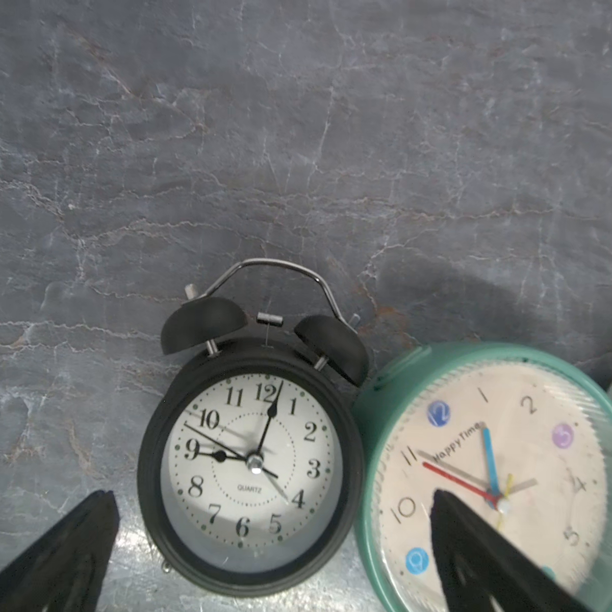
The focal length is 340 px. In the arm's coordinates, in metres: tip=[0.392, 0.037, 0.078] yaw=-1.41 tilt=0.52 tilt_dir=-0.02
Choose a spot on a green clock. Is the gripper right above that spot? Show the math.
Green clock: at (528, 450)
Where the gripper would land: (264, 454)
Offset right in the picture ~ 0.115 m
Offset up in the picture ~ -0.005 m
Picture right, in the arm's axes = (cos(yaw), sin(yaw)) = (cos(-1.41), sin(-1.41)) = (0.160, -0.987)
Picture up, in the arm's axes = (-sin(yaw), cos(yaw)) = (0.987, 0.160)
Move = offset right * picture right + offset up * picture up = 0.115 * (0.160, -0.987) + (-0.005) * (0.987, 0.160) = (0.013, -0.114) m
New position = tip + move = (0.392, 0.037) + (0.013, -0.114) = (0.405, -0.077) m
Distance to move = sqrt(0.013**2 + (-0.114)**2) = 0.115 m
Lined up (within 0.02 m)? 0.115 >= 0.02, so no
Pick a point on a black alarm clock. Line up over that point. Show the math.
Black alarm clock: at (254, 461)
Where the gripper would land: (264, 454)
Offset right in the picture ~ -0.004 m
Offset up in the picture ~ -0.002 m
Picture right, in the arm's axes = (cos(yaw), sin(yaw)) = (cos(-1.41), sin(-1.41)) = (0.160, -0.987)
Picture up, in the arm's axes = (-sin(yaw), cos(yaw)) = (0.987, 0.160)
Move = offset right * picture right + offset up * picture up = -0.004 * (0.160, -0.987) + (-0.002) * (0.987, 0.160) = (-0.003, 0.004) m
New position = tip + move = (0.392, 0.037) + (-0.003, 0.004) = (0.389, 0.041) m
Distance to move = sqrt((-0.003)**2 + 0.004**2) = 0.005 m
Lined up before moving (within 0.02 m)? 0.005 < 0.02, so yes
